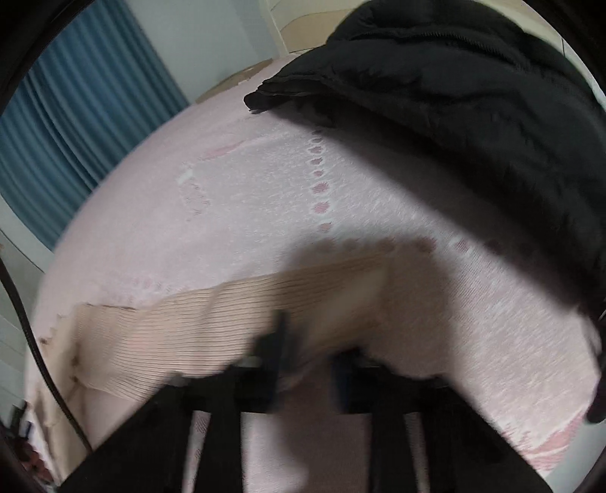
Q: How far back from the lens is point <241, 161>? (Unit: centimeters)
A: Roughly 28.0cm.
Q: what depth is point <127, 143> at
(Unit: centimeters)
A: It's 130.8cm away.
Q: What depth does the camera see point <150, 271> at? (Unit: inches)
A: It's roughly 8.5in from the lens.
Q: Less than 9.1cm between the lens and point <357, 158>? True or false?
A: False.
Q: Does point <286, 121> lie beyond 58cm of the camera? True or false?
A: False.
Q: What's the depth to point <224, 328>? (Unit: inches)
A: Approximately 5.7in.
